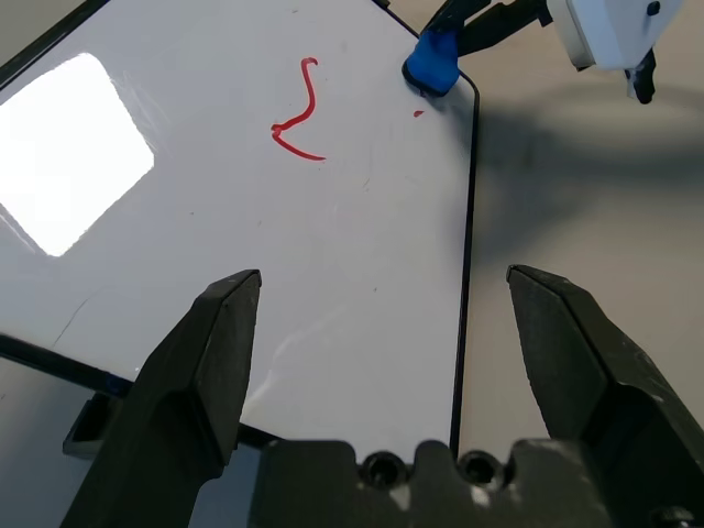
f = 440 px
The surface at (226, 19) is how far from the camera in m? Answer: 0.115
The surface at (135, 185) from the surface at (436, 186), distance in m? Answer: 0.096
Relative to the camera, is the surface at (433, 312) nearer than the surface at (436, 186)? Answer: Yes.
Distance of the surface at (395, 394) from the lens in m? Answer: 0.101
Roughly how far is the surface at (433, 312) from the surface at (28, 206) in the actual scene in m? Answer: 0.093
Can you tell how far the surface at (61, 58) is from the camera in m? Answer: 0.082
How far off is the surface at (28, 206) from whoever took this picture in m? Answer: 0.070
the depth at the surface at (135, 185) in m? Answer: 0.082
